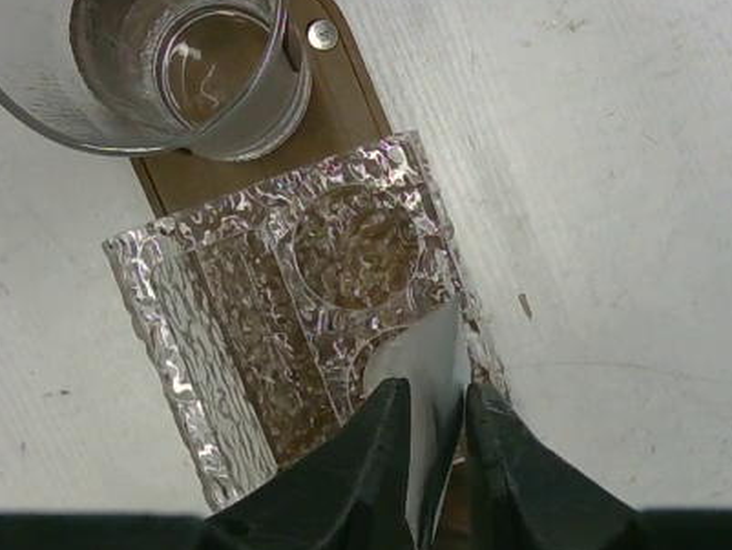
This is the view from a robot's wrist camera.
[request] How far away does the flat white tube near (426, 402) sit from the point where this was shot?
a: 131 millimetres b: 276 millimetres
[reply] a
[request] distance from camera to the surface at (282, 17)?
a: 120 millimetres b: 471 millimetres c: 189 millimetres d: 298 millimetres
[reply] c
[request] Estimate the distance between the camera and the surface at (537, 30).
a: 658 millimetres b: 311 millimetres c: 147 millimetres
[reply] b
[request] Report the depth value at the surface at (329, 86).
a: 30 millimetres b: 64 millimetres c: 137 millimetres d: 293 millimetres
[reply] d
